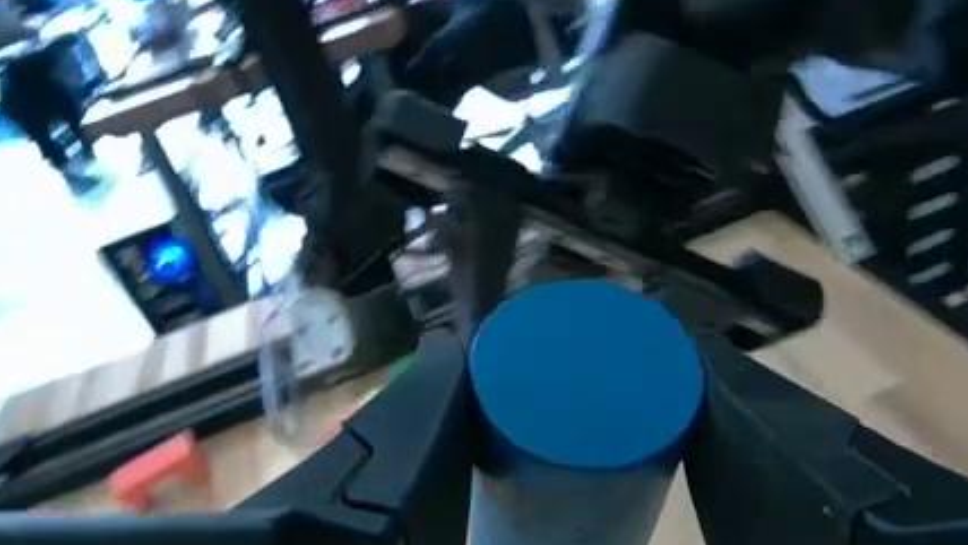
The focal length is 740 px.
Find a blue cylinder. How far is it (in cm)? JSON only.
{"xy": [584, 358], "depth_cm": 9.2}
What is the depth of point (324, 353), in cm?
61.6
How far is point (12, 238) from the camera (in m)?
3.479
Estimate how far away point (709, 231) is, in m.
0.656
